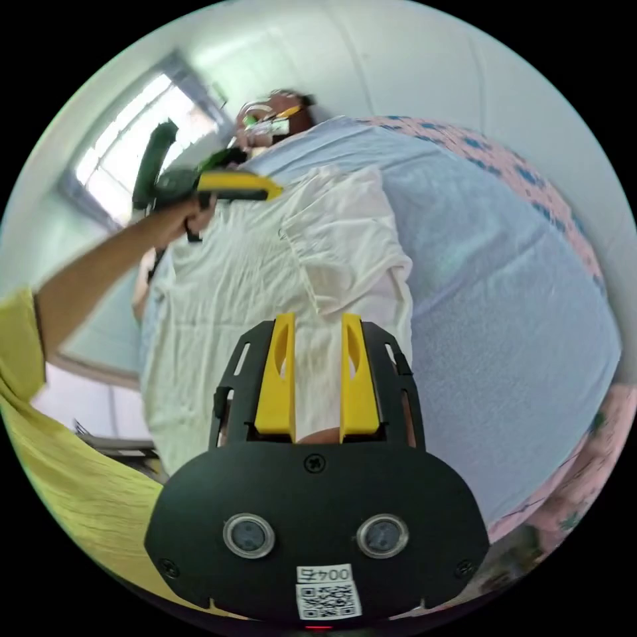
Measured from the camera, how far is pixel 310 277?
26.4 centimetres

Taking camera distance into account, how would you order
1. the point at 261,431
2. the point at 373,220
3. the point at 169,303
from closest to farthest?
the point at 261,431 < the point at 373,220 < the point at 169,303

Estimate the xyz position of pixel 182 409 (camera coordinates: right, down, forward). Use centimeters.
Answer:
(-27.4, 17.2, 30.0)

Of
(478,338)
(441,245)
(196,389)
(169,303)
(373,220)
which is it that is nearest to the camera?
(478,338)

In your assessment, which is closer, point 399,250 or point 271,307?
point 399,250

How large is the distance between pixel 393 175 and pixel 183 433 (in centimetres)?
67.2

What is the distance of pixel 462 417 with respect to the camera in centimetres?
14.5

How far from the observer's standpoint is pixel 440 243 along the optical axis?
212 millimetres

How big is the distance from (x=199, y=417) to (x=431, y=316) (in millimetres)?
393

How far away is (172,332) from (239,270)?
0.823ft

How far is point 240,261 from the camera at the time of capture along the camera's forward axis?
1.154 feet

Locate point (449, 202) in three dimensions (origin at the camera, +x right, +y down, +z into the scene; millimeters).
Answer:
(224, -204, 225)

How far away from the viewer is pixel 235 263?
0.36 meters

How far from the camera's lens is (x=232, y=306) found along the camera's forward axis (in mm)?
315

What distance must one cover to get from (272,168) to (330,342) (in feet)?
2.10

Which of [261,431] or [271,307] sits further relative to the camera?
[271,307]

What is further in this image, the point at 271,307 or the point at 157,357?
the point at 157,357

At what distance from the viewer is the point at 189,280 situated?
16.91 inches

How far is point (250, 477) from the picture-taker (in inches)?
1.60

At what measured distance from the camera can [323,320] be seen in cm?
23.7

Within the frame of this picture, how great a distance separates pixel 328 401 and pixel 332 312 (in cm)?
10.7

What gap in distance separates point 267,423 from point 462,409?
199 millimetres

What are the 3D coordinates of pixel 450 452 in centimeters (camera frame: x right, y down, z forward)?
(14.1, 13.4, 13.7)
